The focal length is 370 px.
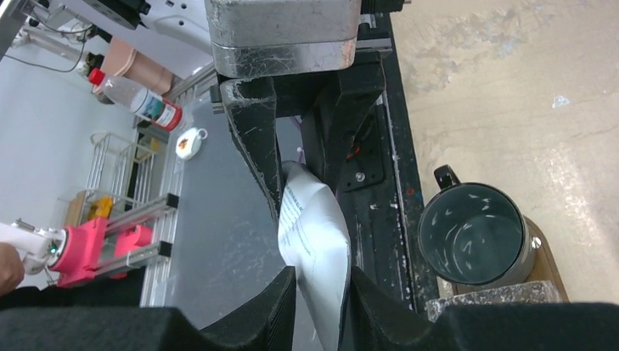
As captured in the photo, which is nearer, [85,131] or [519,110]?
[519,110]

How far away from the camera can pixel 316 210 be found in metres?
0.17

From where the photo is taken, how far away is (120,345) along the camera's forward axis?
0.03 meters

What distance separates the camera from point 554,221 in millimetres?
367

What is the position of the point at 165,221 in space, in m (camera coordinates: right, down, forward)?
(-0.318, 0.101, 0.830)

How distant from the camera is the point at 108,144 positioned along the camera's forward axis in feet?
9.05

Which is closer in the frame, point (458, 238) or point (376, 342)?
point (376, 342)

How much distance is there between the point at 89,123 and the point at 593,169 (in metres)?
3.02

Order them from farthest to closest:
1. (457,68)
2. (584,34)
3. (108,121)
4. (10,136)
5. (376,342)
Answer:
(108,121), (10,136), (457,68), (584,34), (376,342)

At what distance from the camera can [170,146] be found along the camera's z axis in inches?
37.17

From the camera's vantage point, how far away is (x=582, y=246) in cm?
34.4

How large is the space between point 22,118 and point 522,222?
2.88 metres

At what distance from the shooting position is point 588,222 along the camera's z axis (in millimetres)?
348

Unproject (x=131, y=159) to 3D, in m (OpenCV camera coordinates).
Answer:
(-1.352, -0.123, 2.865)

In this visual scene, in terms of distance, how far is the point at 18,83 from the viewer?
241.5cm

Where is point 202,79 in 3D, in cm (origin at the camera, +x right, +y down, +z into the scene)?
(-29.5, -26.6, 103.7)

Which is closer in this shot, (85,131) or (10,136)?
(10,136)

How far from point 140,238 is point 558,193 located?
0.82 metres

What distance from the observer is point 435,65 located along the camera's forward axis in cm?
53.2

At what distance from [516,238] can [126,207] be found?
2.76 meters

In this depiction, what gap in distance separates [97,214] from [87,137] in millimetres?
603

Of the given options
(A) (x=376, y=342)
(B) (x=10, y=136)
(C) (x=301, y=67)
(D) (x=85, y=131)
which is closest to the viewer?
(A) (x=376, y=342)

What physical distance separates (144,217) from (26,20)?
84.2 centimetres
